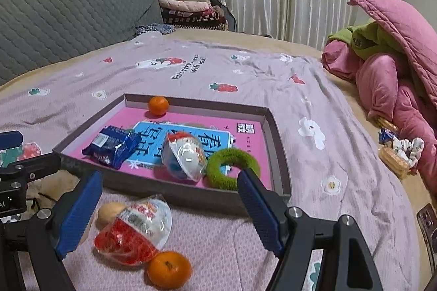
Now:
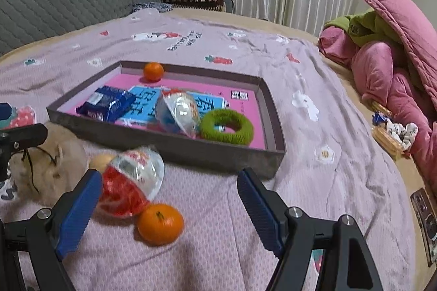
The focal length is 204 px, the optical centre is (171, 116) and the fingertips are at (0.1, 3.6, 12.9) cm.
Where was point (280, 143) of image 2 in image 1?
[286, 184]
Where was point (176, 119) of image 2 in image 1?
[182, 166]
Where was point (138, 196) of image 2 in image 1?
[147, 247]
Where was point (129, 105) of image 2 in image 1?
[135, 146]
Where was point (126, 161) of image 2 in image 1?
[135, 215]
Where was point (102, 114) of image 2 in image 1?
[108, 157]
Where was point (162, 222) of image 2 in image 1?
[170, 270]
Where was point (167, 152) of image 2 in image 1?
[174, 197]
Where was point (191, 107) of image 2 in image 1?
[197, 152]
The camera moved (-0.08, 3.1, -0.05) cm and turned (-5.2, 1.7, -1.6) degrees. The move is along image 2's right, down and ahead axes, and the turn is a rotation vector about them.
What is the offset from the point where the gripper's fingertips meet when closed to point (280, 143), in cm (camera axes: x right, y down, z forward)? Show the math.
In image 1: (286, 184)
Lens distortion: too large to triangulate
Depth by eye ≈ 20.2 cm
Right of the camera ≈ 12.2 cm
Down from the camera ≈ 3.0 cm
From the fingertips = (right, down, depth) - fingertips = (12.2, 3.0, 20.2) - (0.1, 3.6, 12.9) = (12.1, -0.6, 7.3) cm
Would closing now pinch that exact spot? no
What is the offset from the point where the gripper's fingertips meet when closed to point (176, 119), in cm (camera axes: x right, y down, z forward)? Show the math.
In image 1: (182, 166)
Lens distortion: small
Corrected for the turn = (182, 166) rotated by (5.2, -1.7, 1.6) degrees = (175, 147)
Shift in y = 147 - 119 = 28 px
Pixels from centre = 147 - 116 = 31 px
Depth = (focal length * move down - pixels from centre * move ahead) / shift = (204 * 3.1 - 31 * (-0.05)) / 28 = (632.4 - (-1.55)) / 28 = 633.95 / 28 = 22.6 cm
Right of the camera = (x - centre x) * depth / focal length = (176 - 171) * 22.6 / 204 = 0.6 cm
Down from the camera = (y - centre y) * depth / focal length = (119 - 116) * 22.6 / 204 = 0.3 cm
From the fingertips = (right, down, depth) - fingertips = (0.6, 0.3, 22.6) - (0.1, 3.6, 12.9) = (0.5, -3.3, 9.7) cm
Would closing now pinch that exact spot? no
